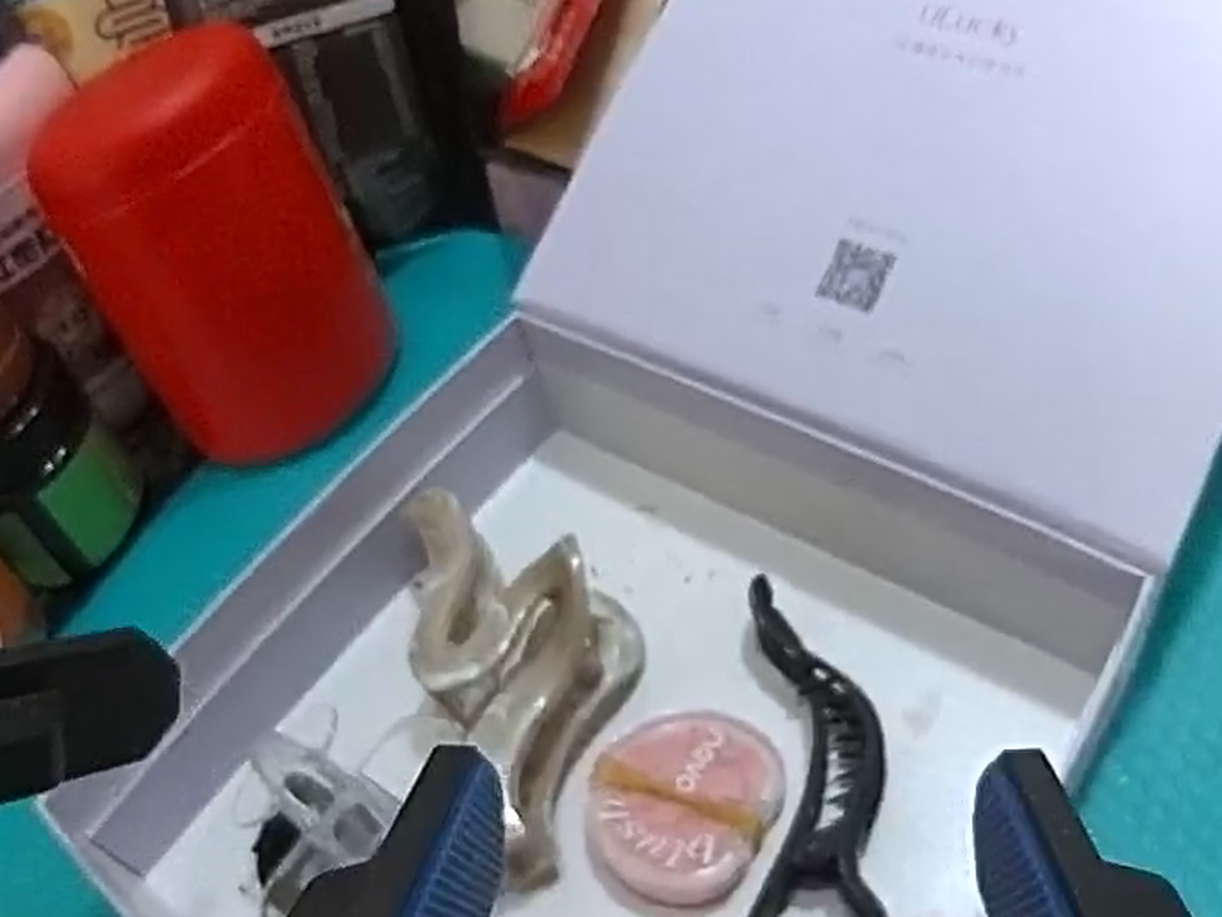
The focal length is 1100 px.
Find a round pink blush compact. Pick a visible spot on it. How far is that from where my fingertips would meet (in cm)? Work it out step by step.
Where the fingertips would meet: at (748, 782), depth ≈ 12.9 cm
Round pink blush compact: at (687, 796), depth ≈ 28.4 cm
Forward = object depth − fingertip depth = 28.4 − 12.9 = 15.5 cm
Right of the fingertips ≈ -1.5 cm
Down from the fingertips ≈ 4.8 cm
Total distance = √(forward² + right² + down²) = √(15.5² + (-1.5)² + 4.8²) = 16.3 cm
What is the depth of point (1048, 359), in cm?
28.2
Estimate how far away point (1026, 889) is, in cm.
9.6
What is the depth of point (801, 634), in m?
0.328
